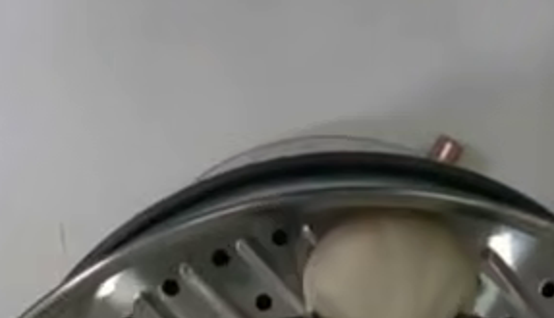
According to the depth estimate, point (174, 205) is nineteen centimetres from the camera.
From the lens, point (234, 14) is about thirty-nine centimetres away.
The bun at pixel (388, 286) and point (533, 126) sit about twenty-two centimetres from each other.
